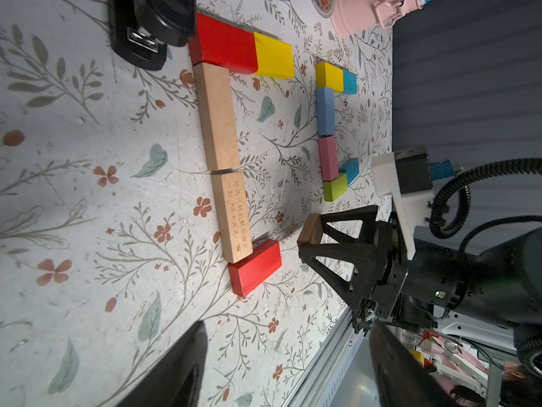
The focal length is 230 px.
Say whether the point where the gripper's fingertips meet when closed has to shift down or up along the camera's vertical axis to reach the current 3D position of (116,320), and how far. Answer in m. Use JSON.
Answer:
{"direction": "down", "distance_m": 0.019}

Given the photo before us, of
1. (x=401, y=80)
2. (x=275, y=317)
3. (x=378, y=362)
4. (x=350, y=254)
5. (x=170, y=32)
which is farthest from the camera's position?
(x=401, y=80)

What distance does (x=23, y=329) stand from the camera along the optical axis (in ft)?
0.401

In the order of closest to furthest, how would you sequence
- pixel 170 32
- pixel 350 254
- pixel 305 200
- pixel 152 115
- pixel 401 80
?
1. pixel 170 32
2. pixel 152 115
3. pixel 350 254
4. pixel 305 200
5. pixel 401 80

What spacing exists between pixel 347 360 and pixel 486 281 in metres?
0.387

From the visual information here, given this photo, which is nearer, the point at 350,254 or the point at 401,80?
the point at 350,254

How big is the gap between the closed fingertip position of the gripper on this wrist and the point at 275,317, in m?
0.198

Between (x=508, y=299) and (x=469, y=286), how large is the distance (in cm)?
3.8

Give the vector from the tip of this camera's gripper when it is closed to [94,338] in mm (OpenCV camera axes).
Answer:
(-112, 25, 49)

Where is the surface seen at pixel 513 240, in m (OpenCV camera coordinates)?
(0.182, 0.026, 0.157)

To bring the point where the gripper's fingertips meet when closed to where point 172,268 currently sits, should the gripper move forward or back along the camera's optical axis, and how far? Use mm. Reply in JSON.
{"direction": "forward", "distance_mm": 83}

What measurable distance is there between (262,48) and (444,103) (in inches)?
24.98

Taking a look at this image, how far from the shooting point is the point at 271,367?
276 millimetres

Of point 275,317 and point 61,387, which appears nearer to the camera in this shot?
point 61,387

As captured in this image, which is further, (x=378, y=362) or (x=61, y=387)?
(x=61, y=387)

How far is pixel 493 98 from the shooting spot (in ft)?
1.740

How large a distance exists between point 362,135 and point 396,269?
0.348 metres

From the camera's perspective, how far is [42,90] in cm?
12.2

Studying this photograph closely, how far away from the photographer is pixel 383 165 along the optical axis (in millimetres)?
180

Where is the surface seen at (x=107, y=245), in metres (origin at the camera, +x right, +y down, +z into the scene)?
(-0.099, 0.024, 0.147)

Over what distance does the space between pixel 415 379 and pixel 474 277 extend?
0.183 metres

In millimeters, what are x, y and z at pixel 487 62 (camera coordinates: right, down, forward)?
(539, -328, 524)

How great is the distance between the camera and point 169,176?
0.172 meters

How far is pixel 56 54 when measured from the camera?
4.93 inches

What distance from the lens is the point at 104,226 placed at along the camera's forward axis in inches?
5.69

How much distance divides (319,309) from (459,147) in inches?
23.19

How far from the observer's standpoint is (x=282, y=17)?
256mm
